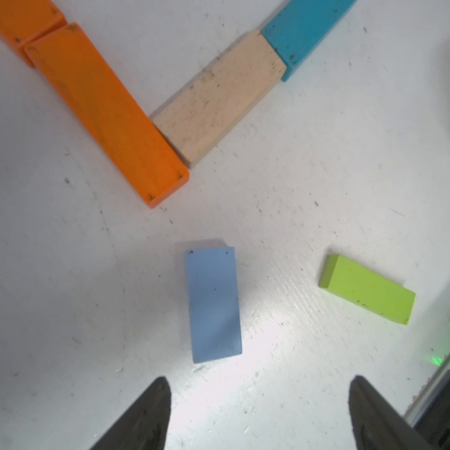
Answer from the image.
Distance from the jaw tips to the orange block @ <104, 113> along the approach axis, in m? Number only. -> 0.077
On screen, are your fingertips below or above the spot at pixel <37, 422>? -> Above.
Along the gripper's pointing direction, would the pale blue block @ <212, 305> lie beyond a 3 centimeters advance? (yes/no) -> Yes.
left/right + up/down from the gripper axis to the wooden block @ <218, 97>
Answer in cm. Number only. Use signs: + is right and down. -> -1.6, -9.1
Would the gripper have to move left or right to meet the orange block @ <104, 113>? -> left
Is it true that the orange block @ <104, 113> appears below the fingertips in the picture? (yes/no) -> No.
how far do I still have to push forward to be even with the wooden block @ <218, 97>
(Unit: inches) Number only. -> 4.3
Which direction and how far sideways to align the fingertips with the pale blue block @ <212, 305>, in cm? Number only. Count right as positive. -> -1.9
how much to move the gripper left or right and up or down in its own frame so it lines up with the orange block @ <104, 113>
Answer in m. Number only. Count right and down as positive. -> -0.071, -0.084
